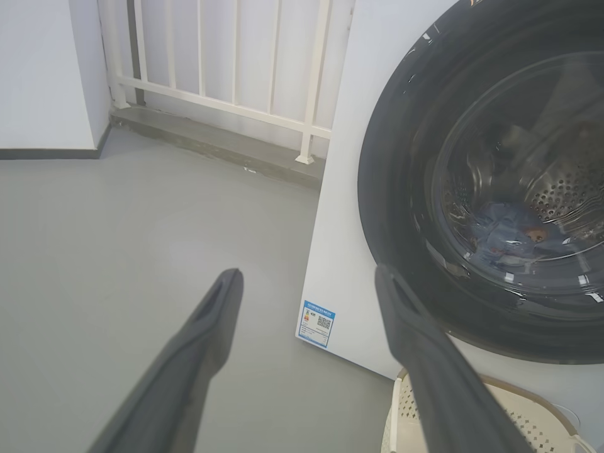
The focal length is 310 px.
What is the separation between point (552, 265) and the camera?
434 mm

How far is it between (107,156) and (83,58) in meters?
0.389

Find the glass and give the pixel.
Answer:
(545, 189)

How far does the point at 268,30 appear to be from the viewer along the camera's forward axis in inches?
47.95

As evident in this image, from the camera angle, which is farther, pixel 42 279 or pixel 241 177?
pixel 241 177

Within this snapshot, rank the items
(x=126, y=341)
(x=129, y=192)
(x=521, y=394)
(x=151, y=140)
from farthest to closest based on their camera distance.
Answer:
(x=151, y=140) → (x=129, y=192) → (x=126, y=341) → (x=521, y=394)

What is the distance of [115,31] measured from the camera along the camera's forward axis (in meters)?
1.479

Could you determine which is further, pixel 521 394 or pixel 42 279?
pixel 42 279

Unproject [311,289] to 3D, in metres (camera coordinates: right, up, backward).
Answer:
(0.018, -0.119, -0.573)

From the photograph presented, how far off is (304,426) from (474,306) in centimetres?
35.0

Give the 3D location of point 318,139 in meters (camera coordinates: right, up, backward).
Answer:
(0.071, 0.375, -1.357)

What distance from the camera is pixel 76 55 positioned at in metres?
1.184

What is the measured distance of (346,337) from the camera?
0.591 metres

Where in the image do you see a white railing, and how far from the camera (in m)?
(234,63), 1.309 m

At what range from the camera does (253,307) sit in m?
0.745

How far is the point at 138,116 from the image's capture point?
1.628 m

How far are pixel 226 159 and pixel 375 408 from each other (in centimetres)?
125.6

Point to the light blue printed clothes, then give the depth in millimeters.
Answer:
[506, 236], 459 millimeters

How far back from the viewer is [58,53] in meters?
1.163

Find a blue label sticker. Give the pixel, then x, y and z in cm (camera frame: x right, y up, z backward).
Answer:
[318,322], at (3.3, -19.3, -60.4)

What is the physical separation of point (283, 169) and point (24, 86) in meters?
1.019
